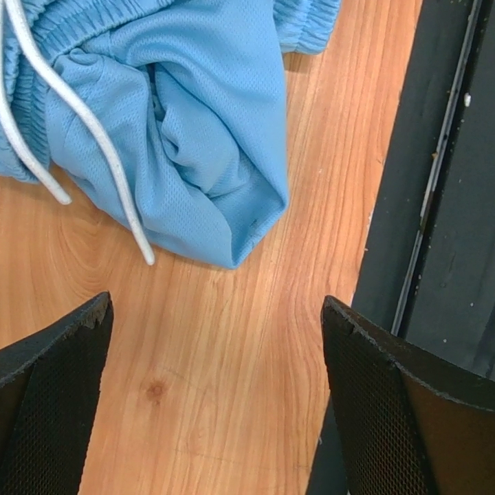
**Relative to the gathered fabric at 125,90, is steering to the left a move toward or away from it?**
Toward

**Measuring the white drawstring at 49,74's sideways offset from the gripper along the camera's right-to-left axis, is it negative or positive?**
Positive

